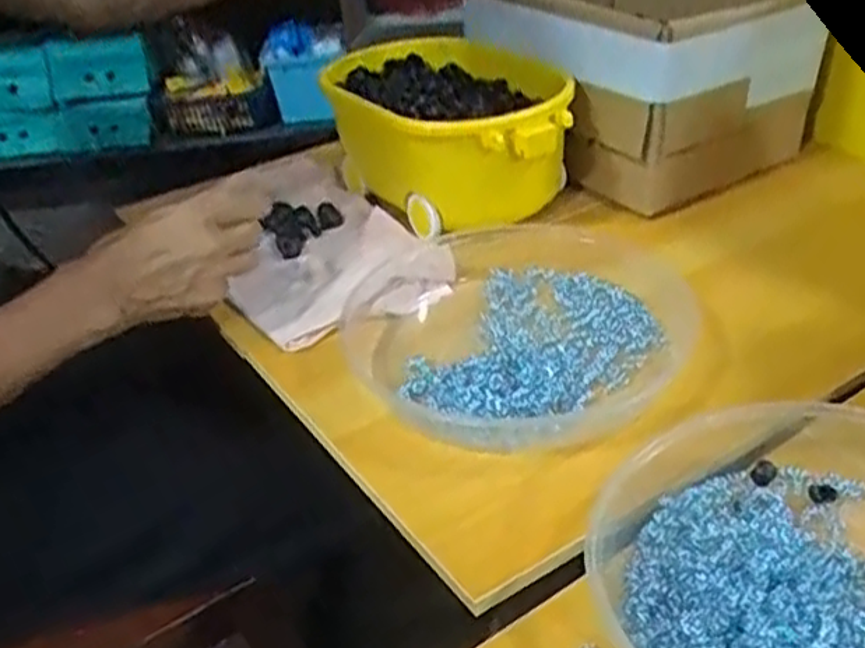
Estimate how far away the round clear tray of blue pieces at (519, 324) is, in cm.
62.1
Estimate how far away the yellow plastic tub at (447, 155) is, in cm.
78.7
